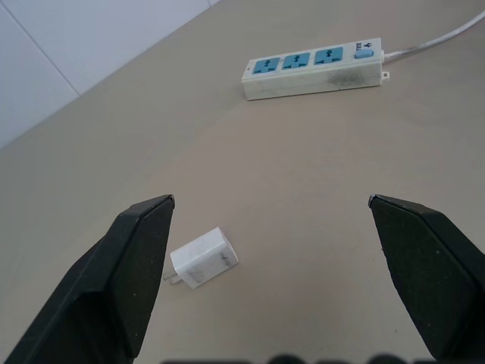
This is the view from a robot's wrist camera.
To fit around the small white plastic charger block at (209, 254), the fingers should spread 46 mm.
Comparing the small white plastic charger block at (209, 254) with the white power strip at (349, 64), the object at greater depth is the white power strip.
